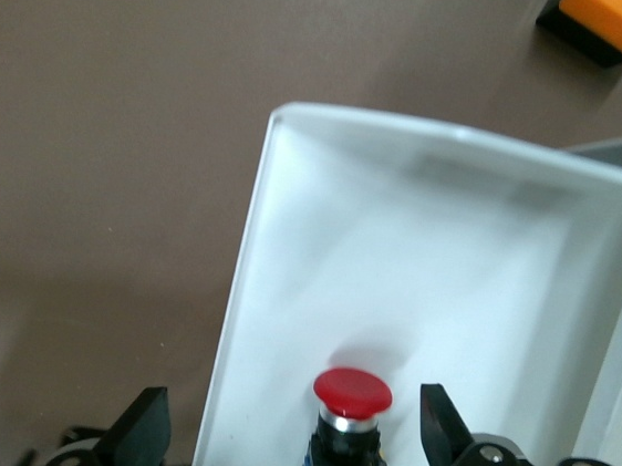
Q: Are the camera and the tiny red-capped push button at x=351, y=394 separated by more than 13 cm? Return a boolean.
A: true
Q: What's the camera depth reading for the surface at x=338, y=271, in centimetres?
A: Looks like 22.1 cm.
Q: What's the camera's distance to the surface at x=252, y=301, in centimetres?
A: The surface at x=252, y=301 sits about 22.0 cm away.
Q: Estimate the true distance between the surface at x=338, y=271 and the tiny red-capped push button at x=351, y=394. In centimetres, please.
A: About 6.0 cm, straight-line.
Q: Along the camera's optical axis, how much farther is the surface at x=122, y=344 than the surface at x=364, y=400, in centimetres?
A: Depth difference is 18.2 cm.
